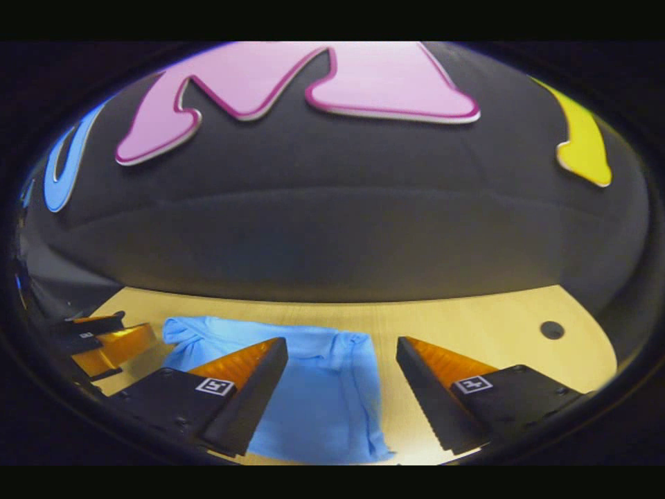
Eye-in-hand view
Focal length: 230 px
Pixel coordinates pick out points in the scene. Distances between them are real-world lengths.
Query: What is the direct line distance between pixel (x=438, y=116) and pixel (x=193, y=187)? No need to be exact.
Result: about 26 centimeters
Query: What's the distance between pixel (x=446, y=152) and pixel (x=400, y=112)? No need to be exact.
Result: about 6 centimeters
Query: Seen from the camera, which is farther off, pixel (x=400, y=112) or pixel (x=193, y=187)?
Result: pixel (x=193, y=187)
